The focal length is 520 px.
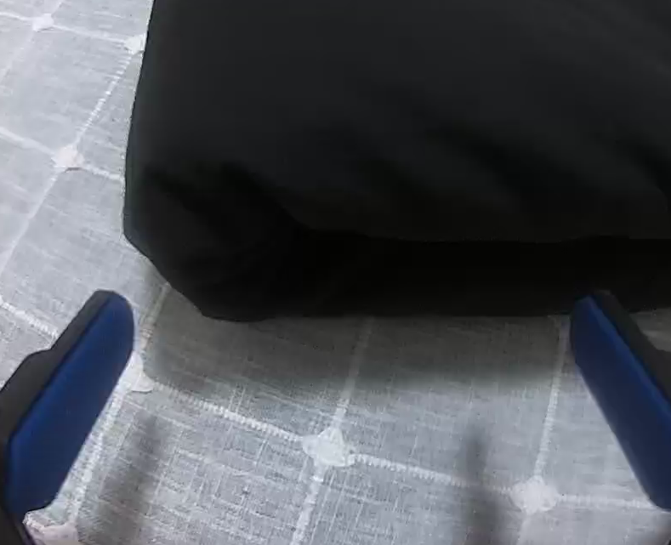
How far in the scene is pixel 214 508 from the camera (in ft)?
0.49

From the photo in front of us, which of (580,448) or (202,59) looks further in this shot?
(580,448)

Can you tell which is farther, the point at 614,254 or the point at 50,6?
the point at 50,6

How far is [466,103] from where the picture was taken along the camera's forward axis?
107mm

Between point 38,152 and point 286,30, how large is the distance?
14.1 cm

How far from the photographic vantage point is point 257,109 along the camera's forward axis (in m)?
0.11

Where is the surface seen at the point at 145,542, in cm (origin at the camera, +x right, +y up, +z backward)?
(-5.8, -8.7, -14.2)

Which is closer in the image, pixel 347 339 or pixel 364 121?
pixel 364 121

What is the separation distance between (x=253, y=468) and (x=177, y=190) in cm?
9.1

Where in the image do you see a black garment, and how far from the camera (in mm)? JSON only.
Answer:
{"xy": [482, 49], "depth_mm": 110}

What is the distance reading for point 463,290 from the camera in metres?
0.17

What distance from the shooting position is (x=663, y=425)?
0.07m

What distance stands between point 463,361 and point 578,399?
44 millimetres

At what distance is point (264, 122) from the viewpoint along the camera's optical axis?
0.355ft

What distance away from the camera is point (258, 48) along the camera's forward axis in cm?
11.5

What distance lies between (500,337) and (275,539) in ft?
0.32

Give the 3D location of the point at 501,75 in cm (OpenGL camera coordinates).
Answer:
(3.8, 4.3, -10.8)

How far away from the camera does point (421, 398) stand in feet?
0.54
